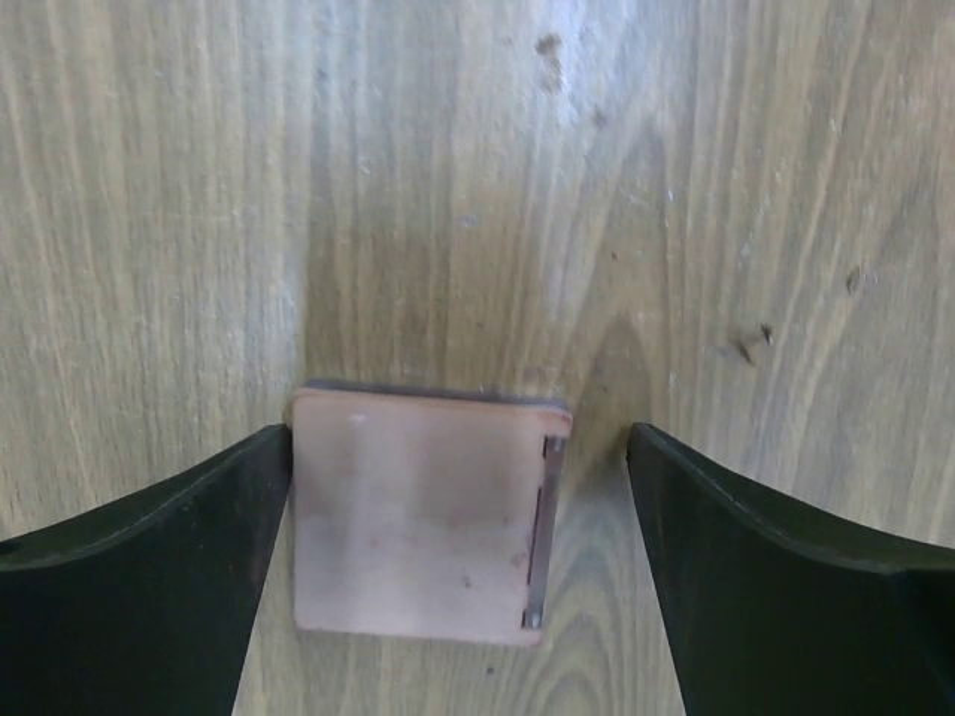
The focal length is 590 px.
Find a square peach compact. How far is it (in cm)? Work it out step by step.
Pixel: (427, 513)
Opposite edges: (292, 504), (552, 524)
Span in pixels = √((552 − 292)² + (524 − 504)²) = 261 px
Physical span ≈ 6.6 cm
Distance from the camera = focal length × physical span / span in pixels = 590 × 6.6 / 261 = 14.9 cm
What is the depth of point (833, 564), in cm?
6.2
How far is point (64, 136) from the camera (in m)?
0.134
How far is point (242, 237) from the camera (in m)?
0.140
